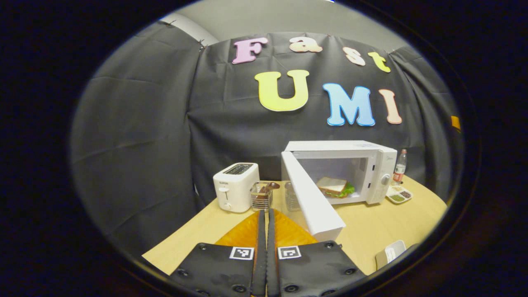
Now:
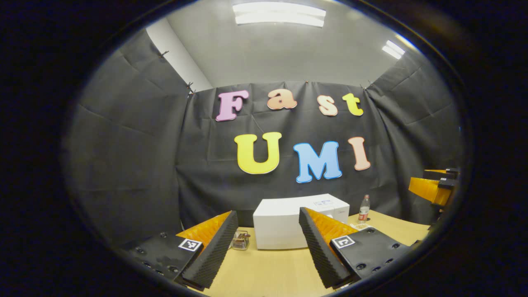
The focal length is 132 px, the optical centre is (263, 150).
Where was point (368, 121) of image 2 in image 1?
[396, 79]
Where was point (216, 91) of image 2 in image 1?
[231, 41]
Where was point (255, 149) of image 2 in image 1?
[280, 85]
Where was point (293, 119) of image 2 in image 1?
[319, 62]
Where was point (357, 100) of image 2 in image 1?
[383, 59]
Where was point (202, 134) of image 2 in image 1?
[218, 77]
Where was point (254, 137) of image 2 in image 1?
[277, 74]
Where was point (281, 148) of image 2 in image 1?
[309, 86]
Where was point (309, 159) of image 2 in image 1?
[340, 100]
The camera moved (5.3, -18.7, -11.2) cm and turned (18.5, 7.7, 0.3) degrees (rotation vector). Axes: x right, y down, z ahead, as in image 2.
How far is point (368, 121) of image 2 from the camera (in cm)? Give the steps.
Match in image 1: (396, 79)
Lens distortion: too large to triangulate
Depth ~ 99.5 cm
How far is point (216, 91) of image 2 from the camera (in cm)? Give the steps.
Match in image 1: (231, 41)
Lens distortion: too large to triangulate
Depth ~ 121.3 cm
